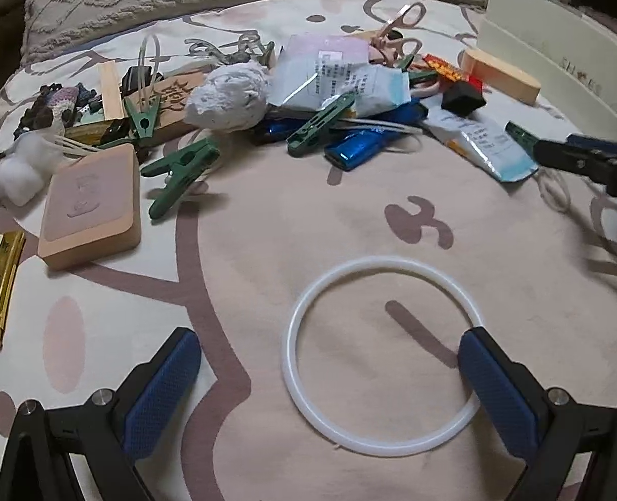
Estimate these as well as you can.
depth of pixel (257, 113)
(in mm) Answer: Depth: 175 mm.
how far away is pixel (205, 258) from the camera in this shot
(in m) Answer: Roughly 0.14 m from the viewpoint.
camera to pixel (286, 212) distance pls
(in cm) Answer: It's about 15 cm away.
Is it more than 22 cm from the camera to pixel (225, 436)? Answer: Nope
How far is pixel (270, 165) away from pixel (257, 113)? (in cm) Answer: About 3 cm apart.
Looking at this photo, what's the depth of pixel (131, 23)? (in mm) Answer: I'd estimate 397 mm.
